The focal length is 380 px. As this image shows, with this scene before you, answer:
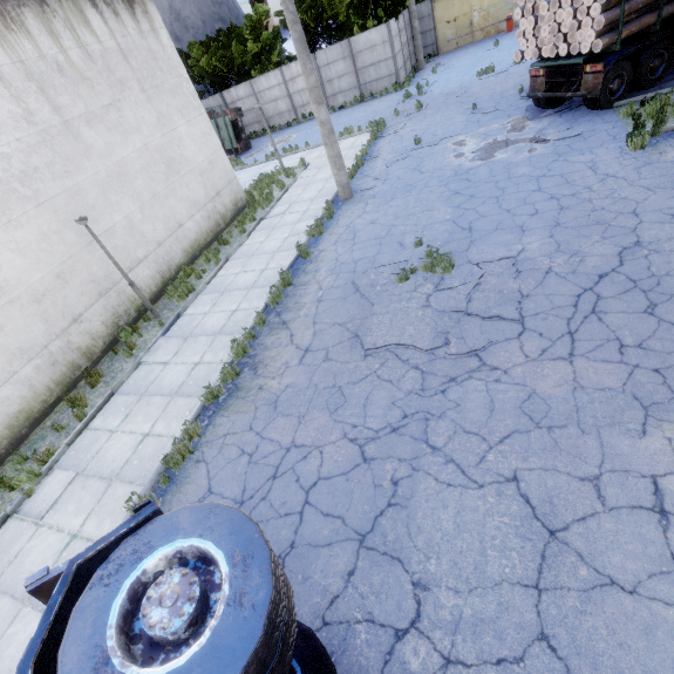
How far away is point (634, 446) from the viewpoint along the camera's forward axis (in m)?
4.60

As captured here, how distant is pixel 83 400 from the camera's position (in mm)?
9166

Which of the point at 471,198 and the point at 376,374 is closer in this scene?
the point at 376,374

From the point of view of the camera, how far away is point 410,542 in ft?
14.9

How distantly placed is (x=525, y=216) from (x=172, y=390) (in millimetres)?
9254

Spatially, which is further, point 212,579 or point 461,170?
point 461,170

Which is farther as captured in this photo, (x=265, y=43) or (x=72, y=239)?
(x=265, y=43)

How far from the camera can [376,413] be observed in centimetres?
616

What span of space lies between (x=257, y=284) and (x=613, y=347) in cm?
857

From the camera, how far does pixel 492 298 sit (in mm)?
7335

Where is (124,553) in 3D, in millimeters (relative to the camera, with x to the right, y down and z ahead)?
(-1434, 1465, 2480)

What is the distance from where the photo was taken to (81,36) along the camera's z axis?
34.5ft

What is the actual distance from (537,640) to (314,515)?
9.04 ft

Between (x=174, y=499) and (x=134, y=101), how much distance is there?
40.9ft

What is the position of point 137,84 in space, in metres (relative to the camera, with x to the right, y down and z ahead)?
(-6.53, -8.23, 12.15)

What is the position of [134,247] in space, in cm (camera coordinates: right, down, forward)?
(-644, -282, 1175)

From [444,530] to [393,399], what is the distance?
219 centimetres

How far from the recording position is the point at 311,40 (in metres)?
30.2

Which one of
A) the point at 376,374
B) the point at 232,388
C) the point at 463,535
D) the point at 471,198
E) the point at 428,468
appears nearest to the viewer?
the point at 463,535

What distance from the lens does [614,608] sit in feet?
11.8

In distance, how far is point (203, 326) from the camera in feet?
33.4

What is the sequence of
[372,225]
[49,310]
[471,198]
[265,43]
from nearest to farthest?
[49,310], [471,198], [372,225], [265,43]

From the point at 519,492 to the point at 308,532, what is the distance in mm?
2734
